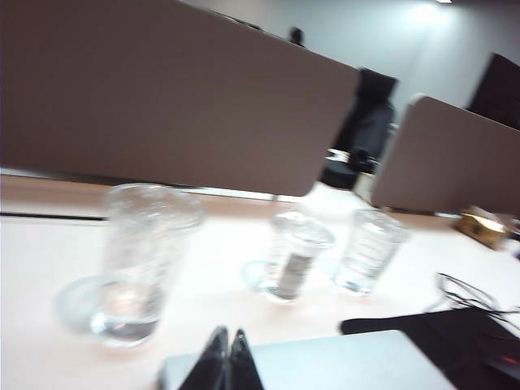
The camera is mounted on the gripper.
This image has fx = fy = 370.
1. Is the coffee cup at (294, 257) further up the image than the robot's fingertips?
yes
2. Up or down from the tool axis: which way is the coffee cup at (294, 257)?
down
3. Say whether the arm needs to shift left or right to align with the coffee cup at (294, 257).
right
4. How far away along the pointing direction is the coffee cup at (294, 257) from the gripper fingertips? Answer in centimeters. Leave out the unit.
32.5
